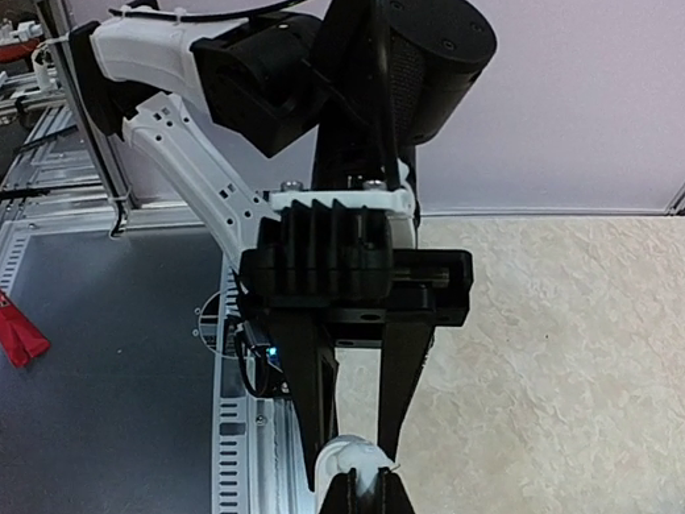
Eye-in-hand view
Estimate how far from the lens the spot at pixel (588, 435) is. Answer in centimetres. That's 45.6 cm.
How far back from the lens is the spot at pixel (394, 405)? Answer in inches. That's 6.7 in.
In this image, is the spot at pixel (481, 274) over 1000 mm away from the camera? No.
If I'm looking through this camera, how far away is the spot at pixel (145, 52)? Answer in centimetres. The camera is 29.4 cm from the spot at pixel (145, 52).
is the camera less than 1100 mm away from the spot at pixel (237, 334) Yes.
